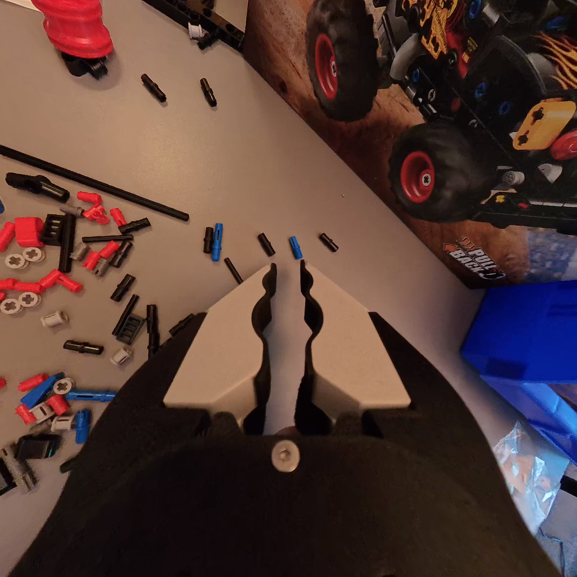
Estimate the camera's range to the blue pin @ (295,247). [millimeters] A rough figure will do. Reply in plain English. The blue pin @ (295,247) sits about 166 mm away.
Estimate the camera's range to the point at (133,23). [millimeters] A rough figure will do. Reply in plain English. The point at (133,23) sits about 153 mm away.
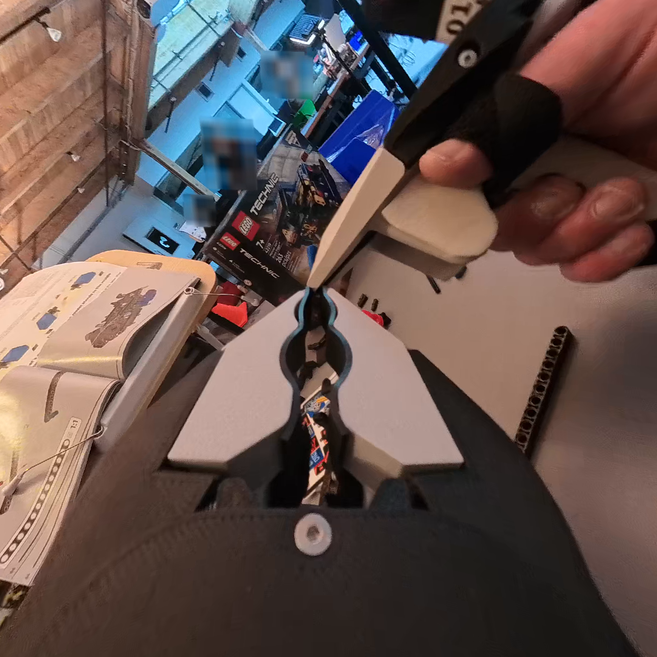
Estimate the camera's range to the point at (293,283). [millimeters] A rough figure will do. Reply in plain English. The point at (293,283) sits about 393 mm away.
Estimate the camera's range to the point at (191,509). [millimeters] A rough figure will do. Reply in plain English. The point at (191,509) sits about 56 mm away.
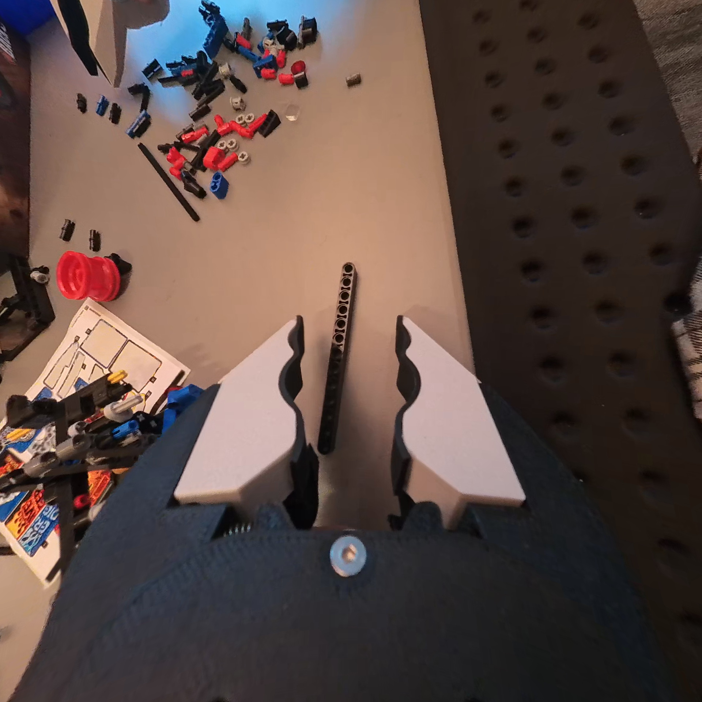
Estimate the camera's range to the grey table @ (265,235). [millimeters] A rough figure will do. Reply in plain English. The grey table @ (265,235) sits about 190 mm away.
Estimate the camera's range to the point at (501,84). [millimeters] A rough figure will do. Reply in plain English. The point at (501,84) sits about 151 mm away.
